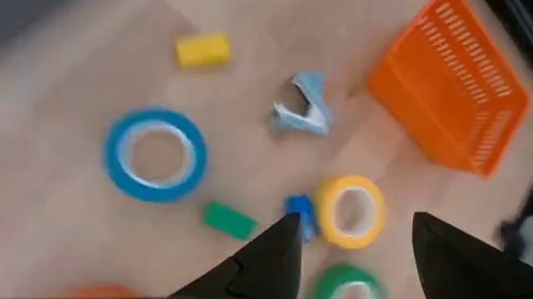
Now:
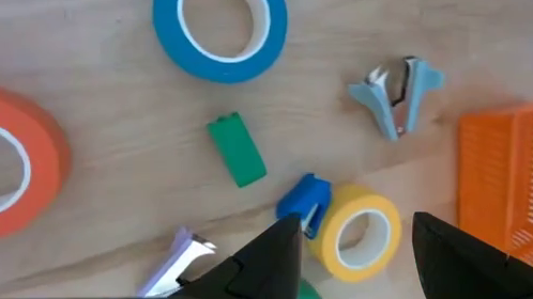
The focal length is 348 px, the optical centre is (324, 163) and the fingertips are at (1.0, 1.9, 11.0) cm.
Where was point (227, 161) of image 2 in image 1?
[230, 232]
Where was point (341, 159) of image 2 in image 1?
[304, 170]
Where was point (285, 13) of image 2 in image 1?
[191, 124]
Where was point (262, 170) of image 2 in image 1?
[252, 222]
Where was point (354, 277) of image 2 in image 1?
[368, 240]
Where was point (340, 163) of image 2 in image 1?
[305, 173]
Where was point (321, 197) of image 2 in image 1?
[304, 206]
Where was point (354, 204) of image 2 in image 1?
[331, 192]
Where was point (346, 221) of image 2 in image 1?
[332, 208]
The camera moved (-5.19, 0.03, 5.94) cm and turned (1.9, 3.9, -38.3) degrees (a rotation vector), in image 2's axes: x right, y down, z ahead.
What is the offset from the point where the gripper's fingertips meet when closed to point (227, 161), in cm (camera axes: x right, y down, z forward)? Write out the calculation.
Match in image 1: (230, 232)
Lens distortion: small
With the camera's turn undone = (230, 232) rotated by (-1.9, -3.9, 38.3) degrees = (178, 162)
Disparity in x = 178 − 227 = -49 px
Pixels from centre = 178 − 324 = -146 px
Depth = (focal length × move right − pixels from centre × move ahead) / disparity = (348 × (-5.19) − (-146) × 5.94) / (-49) = (-1806.12 − (-867.24)) / (-49) = -938.88 / (-49) = 19.2 cm
Right of the camera = (x − centre x) × depth / focal length = (227 − 324) × 19.2 / 348 = -5.4 cm
Down from the camera = (y − centre y) × depth / focal length = (161 − 163) × 19.2 / 348 = -0.1 cm
Offset = (right, down, depth) − fingertips = (-5.4, -0.1, 19.2) − (1.0, 1.9, 11.0) = (-6.4, -2.0, 8.2) cm
Between the fingers? no
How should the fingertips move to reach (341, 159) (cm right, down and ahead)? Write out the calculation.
Match in image 1: (304, 170)
Lens distortion: small
With the camera's turn undone = (304, 170) rotated by (-1.9, -3.9, 38.3) degrees = (278, 159)
Disparity in x = 278 − 341 = -63 px
Pixels from centre = 278 − 324 = -46 px
Depth = (focal length × move right − pixels from centre × move ahead) / disparity = (348 × (-5.19) − (-46) × 5.94) / (-63) = (-1806.12 − (-273.24)) / (-63) = -1532.88 / (-63) = 24.3 cm
Right of the camera = (x − centre x) × depth / focal length = (341 − 324) × 24.3 / 348 = 1.2 cm
Down from the camera = (y − centre y) × depth / focal length = (159 − 163) × 24.3 / 348 = -0.3 cm
Offset = (right, down, depth) − fingertips = (1.2, -0.3, 24.3) − (1.0, 1.9, 11.0) = (0.2, -2.2, 13.3) cm
Between the fingers? no
